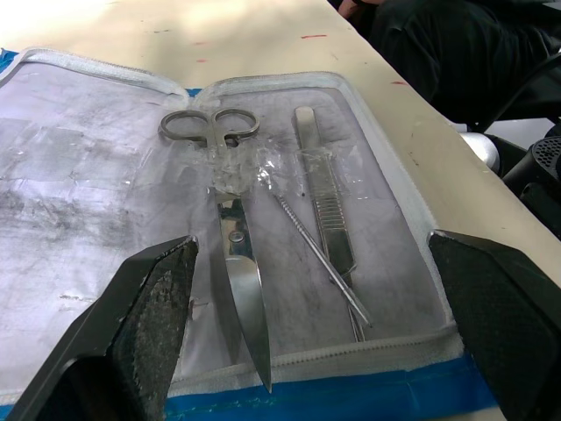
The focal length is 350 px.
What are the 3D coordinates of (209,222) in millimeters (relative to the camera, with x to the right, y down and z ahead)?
(-24, 4, 112)

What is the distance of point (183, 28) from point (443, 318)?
0.286 m

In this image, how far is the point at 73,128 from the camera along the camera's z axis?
0.139 m

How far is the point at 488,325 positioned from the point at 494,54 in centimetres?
84.0

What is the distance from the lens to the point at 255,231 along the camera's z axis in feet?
0.360

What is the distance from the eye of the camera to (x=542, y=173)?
0.240m

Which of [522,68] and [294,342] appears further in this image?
[522,68]

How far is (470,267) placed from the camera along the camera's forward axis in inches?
3.10

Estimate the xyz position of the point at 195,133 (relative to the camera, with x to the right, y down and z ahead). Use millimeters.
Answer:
(-37, -32, 147)

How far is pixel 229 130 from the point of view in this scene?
0.151 metres

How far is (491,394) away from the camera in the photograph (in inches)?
3.07

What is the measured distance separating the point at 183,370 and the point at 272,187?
0.219 ft

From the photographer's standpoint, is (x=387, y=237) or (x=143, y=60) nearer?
(x=387, y=237)

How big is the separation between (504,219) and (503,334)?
71 mm

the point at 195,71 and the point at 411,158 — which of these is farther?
the point at 195,71

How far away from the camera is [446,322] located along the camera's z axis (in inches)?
3.42

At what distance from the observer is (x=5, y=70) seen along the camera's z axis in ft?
0.506

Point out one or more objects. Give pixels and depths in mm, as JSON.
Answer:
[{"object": "thin probe", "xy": [321, 256], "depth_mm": 103}]
